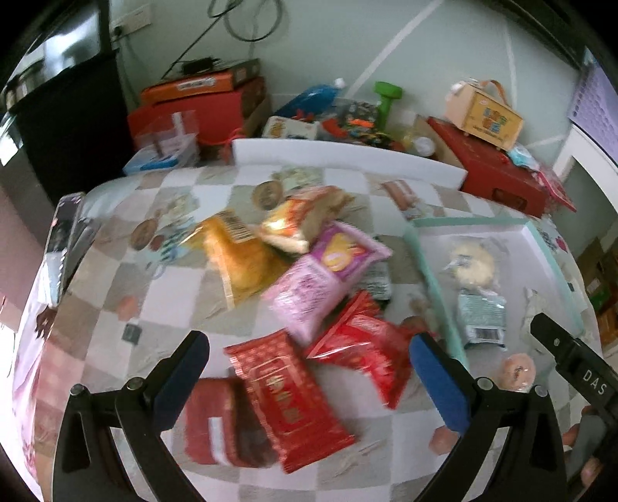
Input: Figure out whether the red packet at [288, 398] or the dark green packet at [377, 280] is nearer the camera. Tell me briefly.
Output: The red packet.
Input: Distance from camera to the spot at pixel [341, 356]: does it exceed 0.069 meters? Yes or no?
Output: Yes.
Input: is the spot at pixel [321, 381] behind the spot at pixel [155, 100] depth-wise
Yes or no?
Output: No.
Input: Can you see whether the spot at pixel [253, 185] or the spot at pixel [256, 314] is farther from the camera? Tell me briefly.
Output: Probably the spot at pixel [253, 185].
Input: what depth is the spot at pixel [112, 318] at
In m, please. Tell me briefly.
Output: Close to 0.189 meters.
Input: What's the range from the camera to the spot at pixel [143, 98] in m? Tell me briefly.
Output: The spot at pixel [143, 98] sits about 0.339 meters away.
